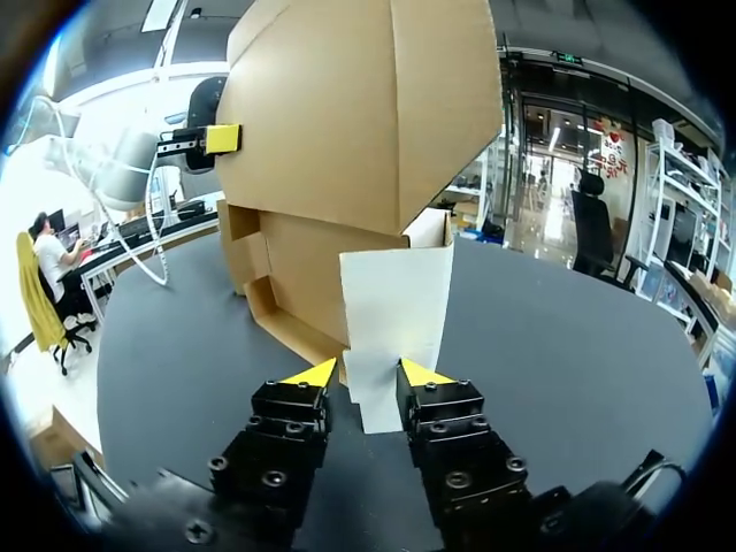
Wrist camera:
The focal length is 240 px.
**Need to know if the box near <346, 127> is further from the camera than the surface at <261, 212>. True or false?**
False.

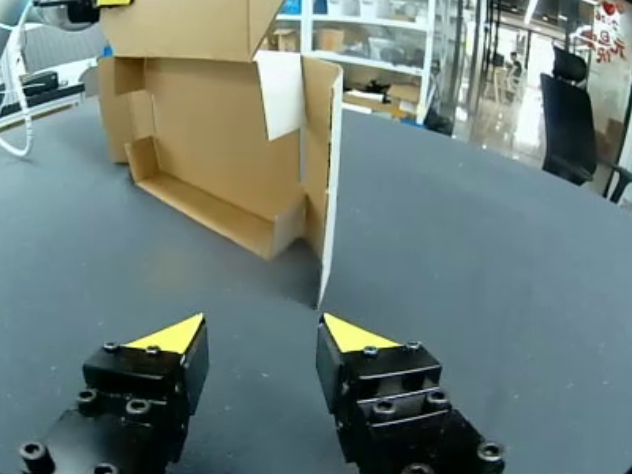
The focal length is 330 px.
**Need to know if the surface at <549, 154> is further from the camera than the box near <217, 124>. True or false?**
True.

